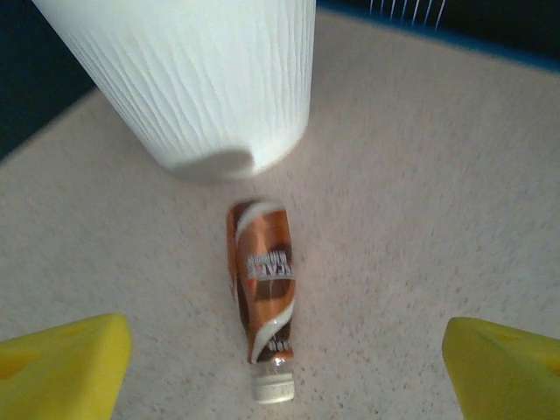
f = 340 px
Camera-to-point at column 243, row 108 range in centimetres? About 30.7 cm from the camera.
The point at column 342, row 110 further away than the point at column 386, row 20? Yes or no? no
Based on this photo, what's the distance between the point at column 294, row 325 and the point at column 386, row 20 in centimetres? Just about 50.0 cm.
How much distance separates the camera from the point at column 31, row 133 in centimetres? Somewhere near 46.6 cm.
Determine the distance from the point at column 243, row 108 to the point at column 31, row 133. Report lengths in centimetres. Around 34.9 cm.
i need the depth for the point at column 304, row 70
Report lengths in centimetres. It's about 33.9 cm away.
If I'm looking through this camera, how far away is the point at column 294, row 325 in centimetres? Around 30.5 cm.
Are the camera and the point at column 448, row 298 separated by more than 20 cm? Yes or no? yes
